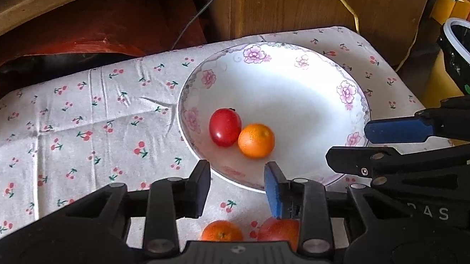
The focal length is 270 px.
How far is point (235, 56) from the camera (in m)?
0.297
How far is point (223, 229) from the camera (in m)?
0.174
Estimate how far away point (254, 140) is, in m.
0.214
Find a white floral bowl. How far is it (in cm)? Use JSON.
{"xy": [290, 88], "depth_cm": 29.1}
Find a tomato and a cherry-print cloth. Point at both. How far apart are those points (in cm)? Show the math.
Tomato: pixel (225, 127), depth ≈ 22.6 cm
Cherry-print cloth: pixel (56, 140), depth ≈ 23.6 cm
Gap across the image ≈ 18.4 cm
Depth gap = 23.6 − 22.6 = 1.0 cm
Straight-line distance = √(gap across the image² + depth gap²) = √(18.4² + 1.0²) = 18.4 cm
